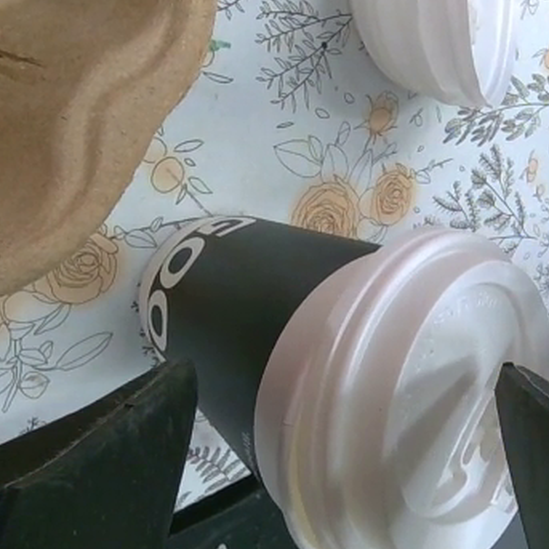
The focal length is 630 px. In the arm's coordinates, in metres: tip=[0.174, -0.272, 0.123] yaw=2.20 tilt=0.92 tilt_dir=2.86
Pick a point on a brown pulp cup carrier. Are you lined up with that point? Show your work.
Brown pulp cup carrier: at (29, 45)
Where the gripper would land if lowered vertically: (346, 379)
Gap right in the image ≈ -0.042 m
Gap up in the image ≈ 0.074 m
Image right, in the arm's axes = (cos(yaw), sin(yaw)) = (cos(2.20), sin(2.20)) = (-0.589, 0.808)
Image up, in the arm's axes = (-sin(yaw), cos(yaw)) = (-0.808, -0.589)
Move = gap right × image right + gap up × image up = -0.042 × (-0.589, 0.808) + 0.074 × (-0.808, -0.589) = (-0.035, -0.078) m
Target = tip + move = (0.174, -0.272) + (-0.035, -0.078) = (0.139, -0.350) m
Length of the move = √((-0.035)² + (-0.078)²) = 0.085 m
Lined up (within 0.02 m)? 0.085 ≥ 0.02, so no
